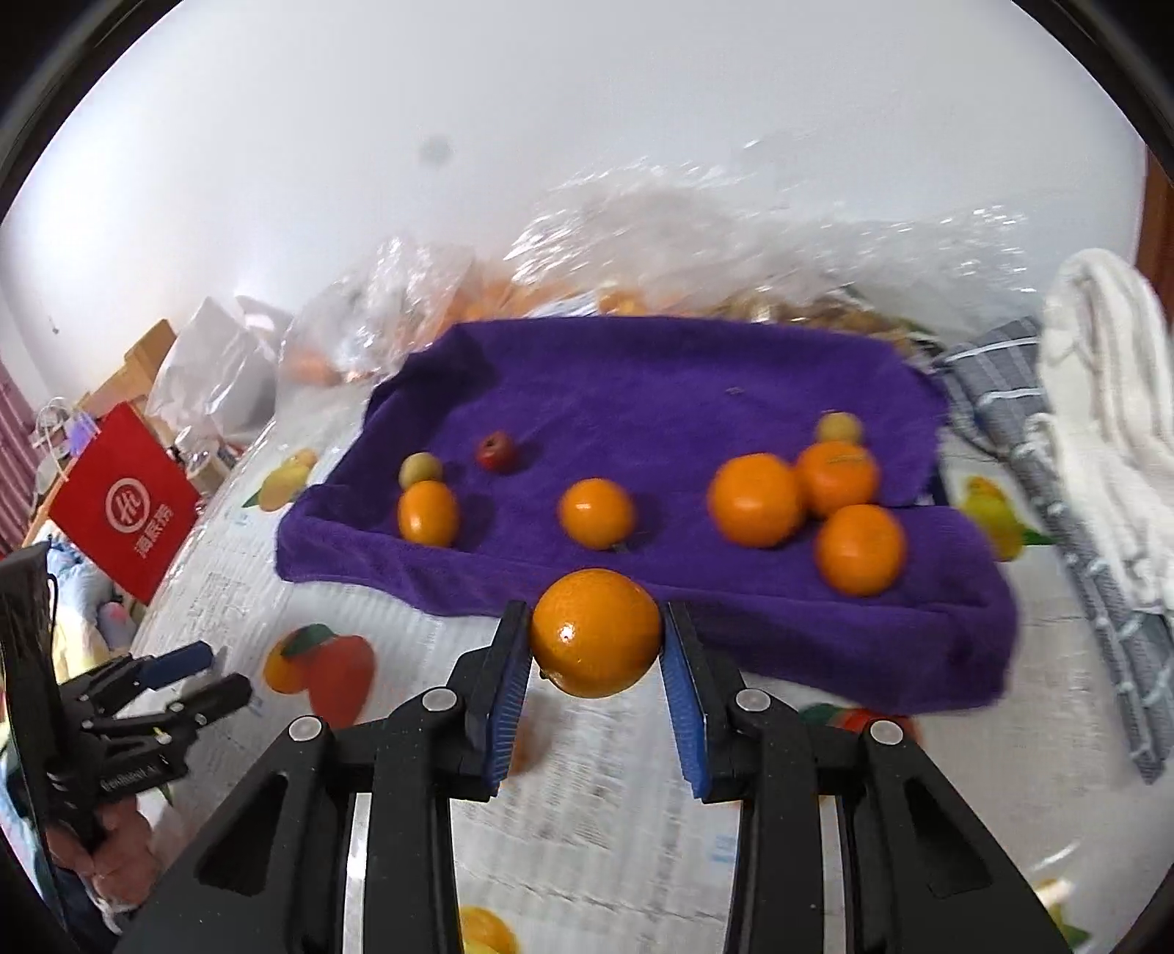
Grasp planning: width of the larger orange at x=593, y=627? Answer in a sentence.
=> The span of the larger orange at x=593, y=627 from edge to edge is 1.2 inches.
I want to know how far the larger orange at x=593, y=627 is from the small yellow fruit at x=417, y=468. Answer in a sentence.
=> The small yellow fruit at x=417, y=468 lies at a distance from the larger orange at x=593, y=627 of about 7.1 inches.
